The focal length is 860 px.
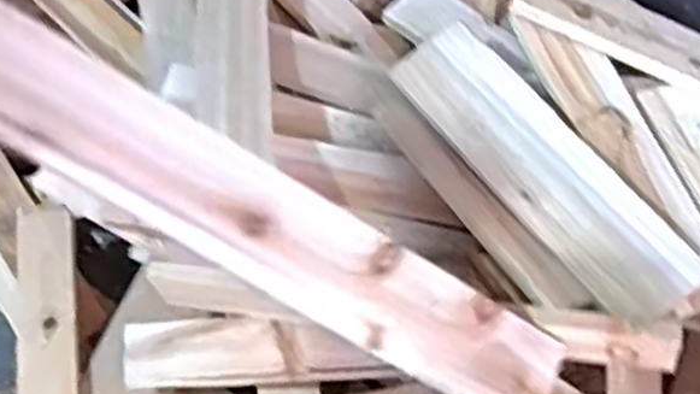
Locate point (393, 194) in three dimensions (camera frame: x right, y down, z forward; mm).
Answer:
(36, -2, 709)

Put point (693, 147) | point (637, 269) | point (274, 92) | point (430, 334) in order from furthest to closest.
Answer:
1. point (274, 92)
2. point (693, 147)
3. point (637, 269)
4. point (430, 334)

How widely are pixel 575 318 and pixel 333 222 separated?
7.60 inches

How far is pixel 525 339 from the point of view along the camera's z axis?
0.572 meters

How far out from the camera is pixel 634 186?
65.6 cm

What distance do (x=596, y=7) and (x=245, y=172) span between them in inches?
15.36

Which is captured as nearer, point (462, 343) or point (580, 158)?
point (462, 343)

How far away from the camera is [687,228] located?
0.638 meters

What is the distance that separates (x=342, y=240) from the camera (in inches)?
20.09

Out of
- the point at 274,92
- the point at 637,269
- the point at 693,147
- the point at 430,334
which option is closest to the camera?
the point at 430,334

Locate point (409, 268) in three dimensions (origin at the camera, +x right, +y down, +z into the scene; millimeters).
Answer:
(37, 44, 533)

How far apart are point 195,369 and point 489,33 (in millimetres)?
376

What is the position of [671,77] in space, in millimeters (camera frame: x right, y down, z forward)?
(267, -99, 702)

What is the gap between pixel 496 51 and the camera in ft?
2.388

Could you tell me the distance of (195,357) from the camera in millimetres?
685

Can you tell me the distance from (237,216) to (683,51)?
423 millimetres

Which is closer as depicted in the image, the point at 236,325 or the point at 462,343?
the point at 462,343

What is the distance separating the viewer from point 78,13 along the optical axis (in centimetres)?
92.5

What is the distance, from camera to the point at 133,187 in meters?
0.465

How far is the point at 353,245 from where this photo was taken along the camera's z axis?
0.515 metres

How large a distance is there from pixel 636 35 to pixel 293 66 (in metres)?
0.290

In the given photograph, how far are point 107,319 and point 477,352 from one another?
0.355 m
